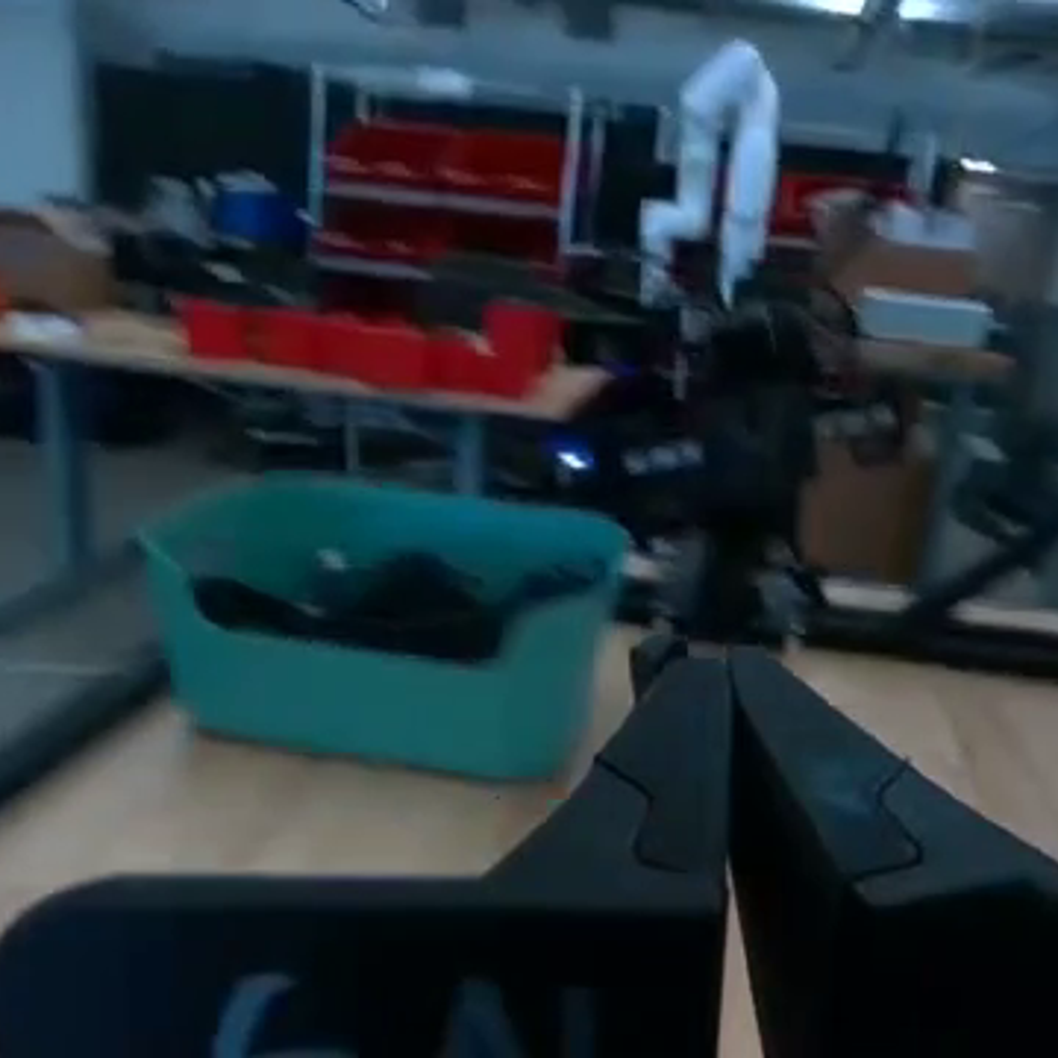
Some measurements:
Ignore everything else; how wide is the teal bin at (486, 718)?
9.9 inches
